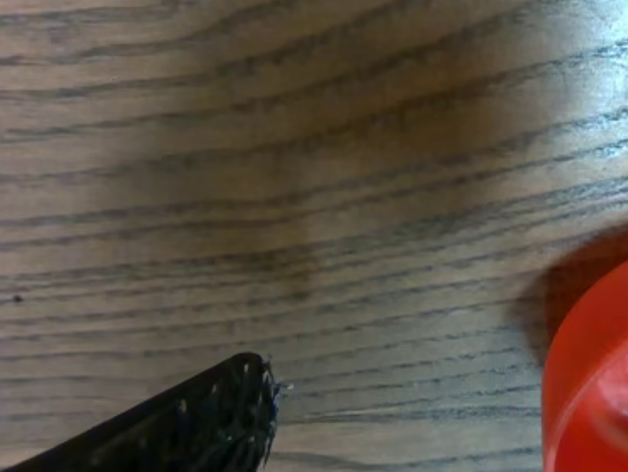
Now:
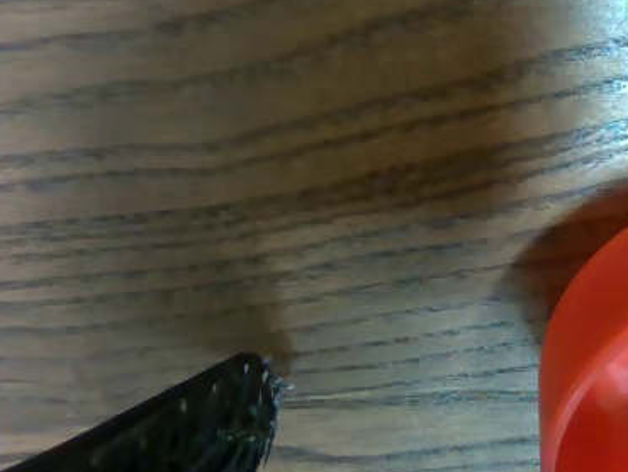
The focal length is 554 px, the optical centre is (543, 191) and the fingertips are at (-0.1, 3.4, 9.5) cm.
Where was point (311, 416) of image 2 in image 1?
[347, 429]
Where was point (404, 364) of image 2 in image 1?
[427, 383]
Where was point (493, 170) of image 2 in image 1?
[504, 221]
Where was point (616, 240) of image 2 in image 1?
[606, 280]
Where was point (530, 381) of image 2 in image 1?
[534, 398]
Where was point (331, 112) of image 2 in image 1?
[372, 175]
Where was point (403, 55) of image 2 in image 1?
[432, 129]
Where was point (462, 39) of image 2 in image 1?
[480, 116]
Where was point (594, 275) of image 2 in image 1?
[588, 310]
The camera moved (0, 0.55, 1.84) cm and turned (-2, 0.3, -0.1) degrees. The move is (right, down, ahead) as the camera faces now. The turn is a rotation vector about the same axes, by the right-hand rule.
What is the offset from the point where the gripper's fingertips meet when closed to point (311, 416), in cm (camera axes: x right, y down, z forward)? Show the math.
Match in image 1: (347, 429)
Lens distortion: small
Without the rotation = (347, 429) rotated by (2, -0.3, 0.1) degrees = (346, 406)
Parallax in x = 346 - 311 = 35 px
Pixels from centre = 346 - 543 = -197 px
Depth = (focal length * move right - pixels from centre * move ahead) / parallax = (554 * 0 - (-197) * 1.84) / 35 = (0 - (-362.48)) / 35 = 362.48 / 35 = 10.4 cm
Right of the camera = (x - centre x) * depth / focal length = (311 - 543) * 10.4 / 554 = -4.4 cm
Down from the camera = (y - centre y) * depth / focal length = (416 - 191) * 10.4 / 554 = 4.2 cm
From the fingertips = (right, down, depth) - fingertips = (-4.4, 4.2, 10.4) - (-0.1, 3.4, 9.5) = (-4.3, 0.8, 0.9) cm
Would closing now pinch that exact spot? maybe
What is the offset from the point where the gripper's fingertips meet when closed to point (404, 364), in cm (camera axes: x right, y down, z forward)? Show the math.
Match in image 1: (427, 383)
Lens distortion: small
Without the rotation = (427, 383) rotated by (2, -0.3, 0.1) degrees = (425, 362)
Parallax in x = 425 - 404 = 21 px
Pixels from centre = 425 - 543 = -118 px
Depth = (focal length * move right - pixels from centre * move ahead) / parallax = (554 * 0 - (-118) * 1.84) / 21 = (0 - (-217.12)) / 21 = 217.12 / 21 = 10.3 cm
Right of the camera = (x - centre x) * depth / focal length = (404 - 543) * 10.3 / 554 = -2.6 cm
Down from the camera = (y - centre y) * depth / focal length = (364 - 191) * 10.3 / 554 = 3.2 cm
From the fingertips = (right, down, depth) - fingertips = (-2.6, 3.2, 10.3) - (-0.1, 3.4, 9.5) = (-2.5, -0.2, 0.8) cm
Would closing now pinch that exact spot? maybe
